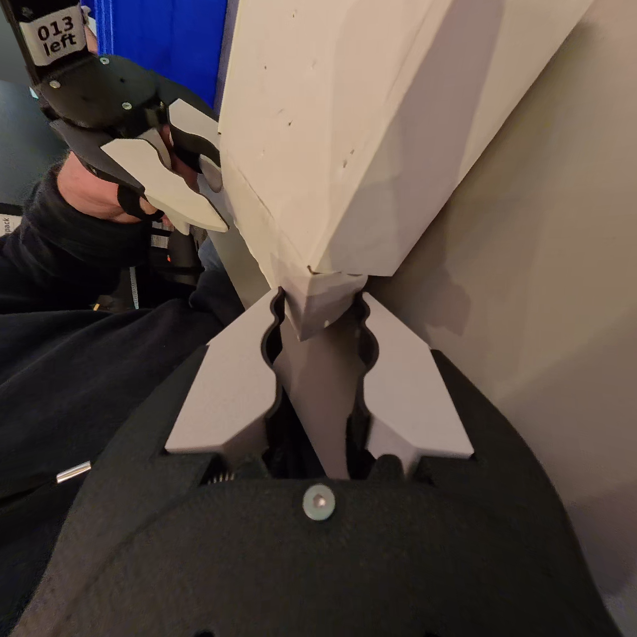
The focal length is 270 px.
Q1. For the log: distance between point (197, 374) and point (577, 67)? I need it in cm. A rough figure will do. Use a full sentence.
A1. The vector from point (197, 374) to point (577, 67) has a length of 16 centimetres.

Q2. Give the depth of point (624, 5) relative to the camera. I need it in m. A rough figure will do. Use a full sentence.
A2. The camera sees point (624, 5) at a depth of 0.08 metres.

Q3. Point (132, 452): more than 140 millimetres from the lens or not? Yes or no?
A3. no

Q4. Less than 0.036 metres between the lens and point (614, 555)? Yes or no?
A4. no

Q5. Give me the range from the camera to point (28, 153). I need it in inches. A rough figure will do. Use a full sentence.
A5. The range from the camera to point (28, 153) is 94 inches.

